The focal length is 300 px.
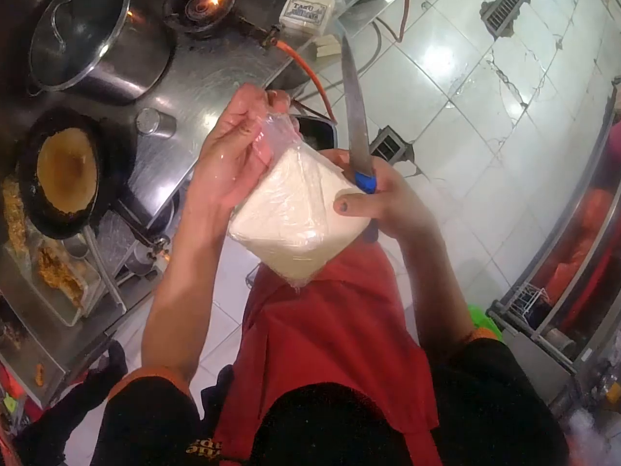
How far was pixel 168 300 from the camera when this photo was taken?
12.25 inches

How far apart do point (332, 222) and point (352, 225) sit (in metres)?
0.02

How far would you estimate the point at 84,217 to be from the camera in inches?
22.11

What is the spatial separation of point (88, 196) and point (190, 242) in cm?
47.0

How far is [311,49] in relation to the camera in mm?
992

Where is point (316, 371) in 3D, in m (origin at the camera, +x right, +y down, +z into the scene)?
(0.008, 0.121, 0.242)

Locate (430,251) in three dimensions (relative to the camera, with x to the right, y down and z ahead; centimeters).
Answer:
(14.4, 2.3, 34.0)

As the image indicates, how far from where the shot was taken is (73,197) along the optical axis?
0.56m

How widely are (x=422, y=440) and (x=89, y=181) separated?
0.77m

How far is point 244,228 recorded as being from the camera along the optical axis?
0.31 metres

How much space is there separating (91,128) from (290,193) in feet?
1.96

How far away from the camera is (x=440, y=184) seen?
55.94 inches

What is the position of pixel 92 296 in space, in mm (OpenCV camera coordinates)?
(-663, 208, 728)

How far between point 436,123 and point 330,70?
589 millimetres

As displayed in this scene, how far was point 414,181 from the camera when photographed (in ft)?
4.66

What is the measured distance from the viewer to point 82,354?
2.404 ft

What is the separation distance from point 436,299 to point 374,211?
161 mm

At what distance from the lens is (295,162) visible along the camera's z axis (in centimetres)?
26.3
